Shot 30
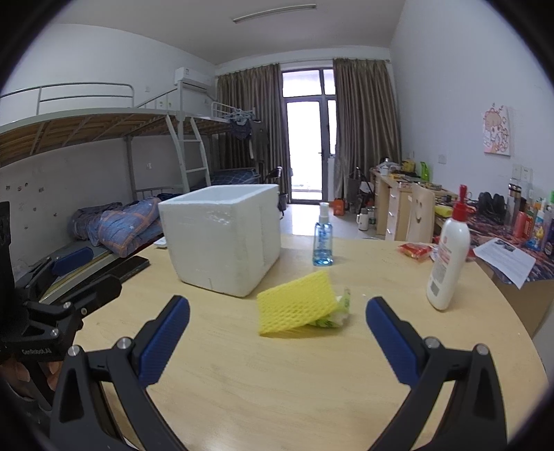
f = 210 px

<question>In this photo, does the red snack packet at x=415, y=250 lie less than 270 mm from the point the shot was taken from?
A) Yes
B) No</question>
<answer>B)</answer>
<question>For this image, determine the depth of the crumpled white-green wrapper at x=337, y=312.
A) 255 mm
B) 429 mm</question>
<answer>A)</answer>
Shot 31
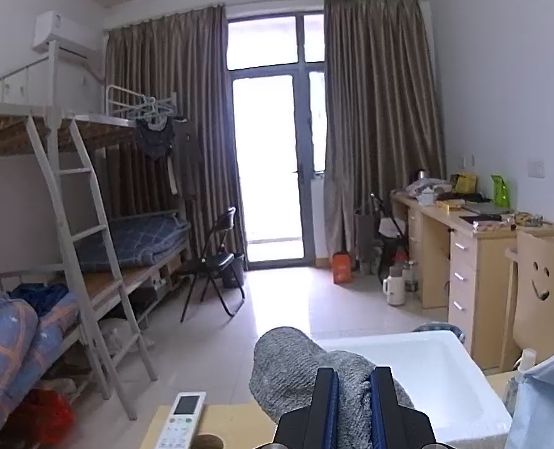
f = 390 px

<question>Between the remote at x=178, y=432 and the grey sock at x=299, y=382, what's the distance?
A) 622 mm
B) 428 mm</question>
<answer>B)</answer>
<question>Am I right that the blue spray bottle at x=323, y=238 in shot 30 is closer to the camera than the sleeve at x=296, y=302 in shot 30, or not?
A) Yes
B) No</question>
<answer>B)</answer>
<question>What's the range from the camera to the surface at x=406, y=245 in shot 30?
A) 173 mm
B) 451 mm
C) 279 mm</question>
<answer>B)</answer>
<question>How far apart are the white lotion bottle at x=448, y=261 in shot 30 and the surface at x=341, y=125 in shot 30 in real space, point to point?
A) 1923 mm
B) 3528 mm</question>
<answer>B)</answer>
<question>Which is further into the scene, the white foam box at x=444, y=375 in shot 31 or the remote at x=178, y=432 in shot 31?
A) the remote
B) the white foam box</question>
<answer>A)</answer>
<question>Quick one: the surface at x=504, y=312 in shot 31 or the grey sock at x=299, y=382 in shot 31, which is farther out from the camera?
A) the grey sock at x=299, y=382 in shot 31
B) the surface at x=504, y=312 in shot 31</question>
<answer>B)</answer>
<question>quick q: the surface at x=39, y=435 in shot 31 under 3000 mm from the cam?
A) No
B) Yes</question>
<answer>B)</answer>
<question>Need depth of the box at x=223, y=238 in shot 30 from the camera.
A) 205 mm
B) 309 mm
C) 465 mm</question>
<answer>B)</answer>
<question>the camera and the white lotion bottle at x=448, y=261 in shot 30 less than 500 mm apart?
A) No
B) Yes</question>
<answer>B)</answer>
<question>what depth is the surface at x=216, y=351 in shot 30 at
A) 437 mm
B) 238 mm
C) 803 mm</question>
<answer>B)</answer>
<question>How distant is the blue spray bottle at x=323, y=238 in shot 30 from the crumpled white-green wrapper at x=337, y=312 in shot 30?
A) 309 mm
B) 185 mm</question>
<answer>B)</answer>
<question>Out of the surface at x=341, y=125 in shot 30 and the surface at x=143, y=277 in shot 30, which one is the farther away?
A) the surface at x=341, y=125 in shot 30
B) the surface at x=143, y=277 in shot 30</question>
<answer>A)</answer>
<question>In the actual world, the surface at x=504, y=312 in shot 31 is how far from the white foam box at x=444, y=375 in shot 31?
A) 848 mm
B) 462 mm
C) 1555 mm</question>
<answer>C)</answer>
